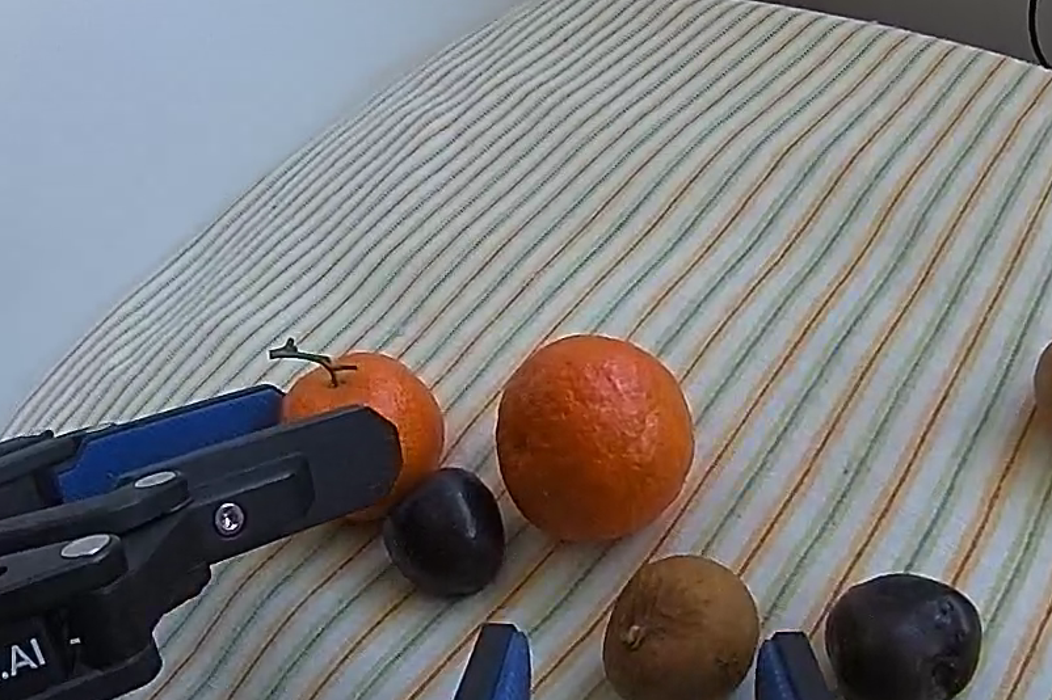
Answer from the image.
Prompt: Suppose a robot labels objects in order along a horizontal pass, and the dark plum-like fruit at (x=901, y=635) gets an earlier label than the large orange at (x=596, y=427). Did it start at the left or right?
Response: right

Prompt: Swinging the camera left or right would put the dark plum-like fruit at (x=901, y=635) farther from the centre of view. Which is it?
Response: left

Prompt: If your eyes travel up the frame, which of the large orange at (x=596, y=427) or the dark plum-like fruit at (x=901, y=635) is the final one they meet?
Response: the large orange

